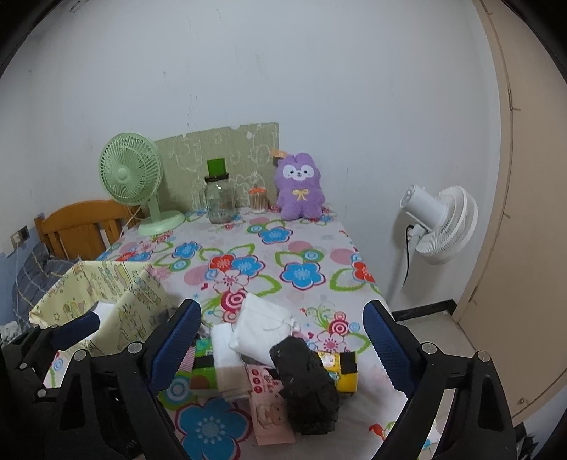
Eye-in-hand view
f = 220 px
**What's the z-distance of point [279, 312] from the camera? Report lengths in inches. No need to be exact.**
11

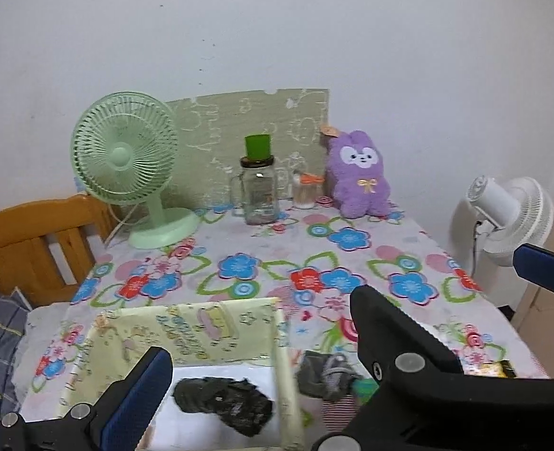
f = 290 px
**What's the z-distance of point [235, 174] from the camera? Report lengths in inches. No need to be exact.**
29

